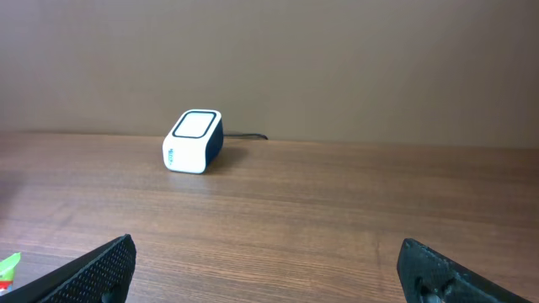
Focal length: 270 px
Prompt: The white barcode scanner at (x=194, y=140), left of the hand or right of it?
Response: left

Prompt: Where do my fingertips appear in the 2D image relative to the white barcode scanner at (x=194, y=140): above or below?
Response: below

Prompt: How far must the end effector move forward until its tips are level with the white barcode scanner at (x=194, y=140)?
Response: 39.0 centimetres

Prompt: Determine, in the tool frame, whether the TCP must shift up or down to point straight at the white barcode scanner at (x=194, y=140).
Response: down

